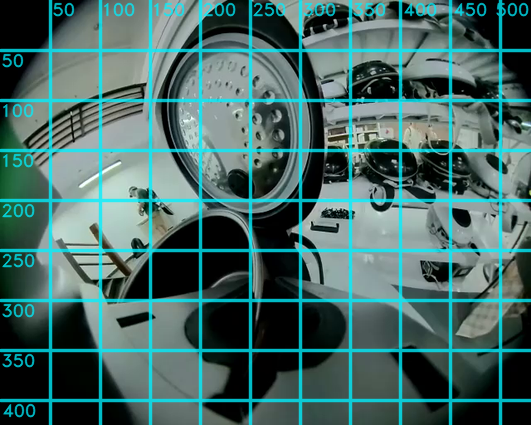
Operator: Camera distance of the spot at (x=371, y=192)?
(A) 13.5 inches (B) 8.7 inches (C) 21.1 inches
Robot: (C)
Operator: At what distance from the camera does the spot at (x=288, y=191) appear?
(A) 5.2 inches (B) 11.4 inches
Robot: (A)
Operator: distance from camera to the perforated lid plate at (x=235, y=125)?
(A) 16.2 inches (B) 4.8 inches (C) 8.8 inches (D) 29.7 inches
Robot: (B)
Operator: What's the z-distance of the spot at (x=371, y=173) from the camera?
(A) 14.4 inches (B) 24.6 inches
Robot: (B)
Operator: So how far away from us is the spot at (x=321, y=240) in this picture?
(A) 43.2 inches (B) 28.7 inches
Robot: (B)
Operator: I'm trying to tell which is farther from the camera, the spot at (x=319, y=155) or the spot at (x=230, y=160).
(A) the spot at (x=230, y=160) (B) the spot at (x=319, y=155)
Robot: (A)
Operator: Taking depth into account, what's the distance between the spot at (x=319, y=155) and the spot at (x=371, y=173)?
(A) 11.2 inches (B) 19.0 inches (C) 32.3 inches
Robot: (C)
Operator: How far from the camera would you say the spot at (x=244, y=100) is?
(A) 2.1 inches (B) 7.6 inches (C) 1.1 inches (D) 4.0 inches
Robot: (D)
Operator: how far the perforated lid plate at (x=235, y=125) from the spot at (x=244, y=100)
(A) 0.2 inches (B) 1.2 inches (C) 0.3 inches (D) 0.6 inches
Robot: (B)
